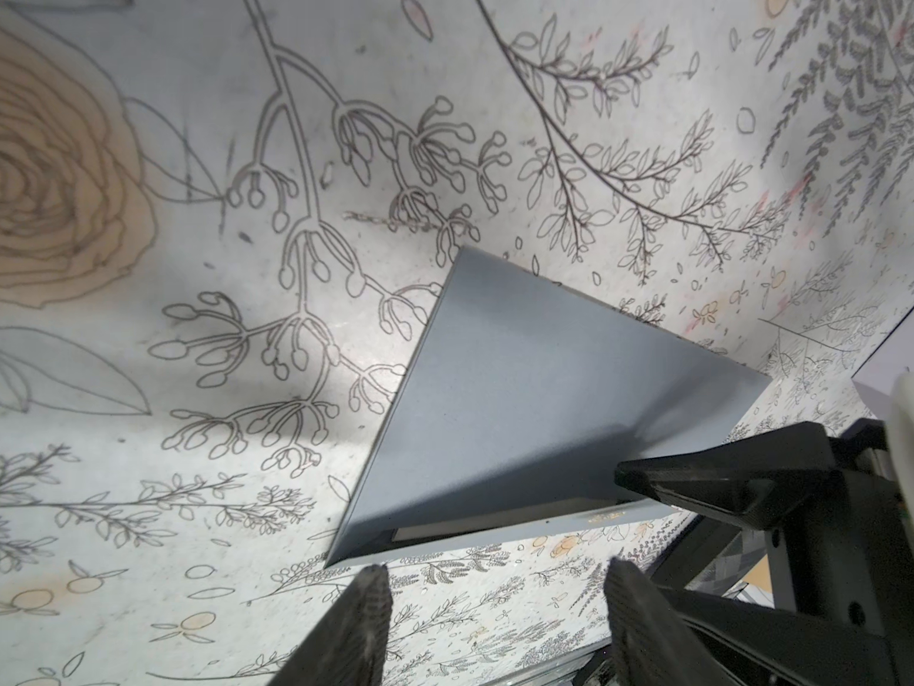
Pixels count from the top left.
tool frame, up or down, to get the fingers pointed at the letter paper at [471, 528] down
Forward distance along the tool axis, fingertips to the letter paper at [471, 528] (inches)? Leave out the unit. 1.9
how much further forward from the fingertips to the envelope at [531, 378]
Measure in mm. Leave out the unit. 52
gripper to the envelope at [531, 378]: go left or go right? right
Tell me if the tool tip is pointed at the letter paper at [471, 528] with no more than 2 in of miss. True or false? true
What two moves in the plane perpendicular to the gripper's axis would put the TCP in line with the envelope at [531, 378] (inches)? right by 0.5; up by 0.9
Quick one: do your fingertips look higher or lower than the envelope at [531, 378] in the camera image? lower
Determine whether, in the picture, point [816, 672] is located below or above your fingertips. below
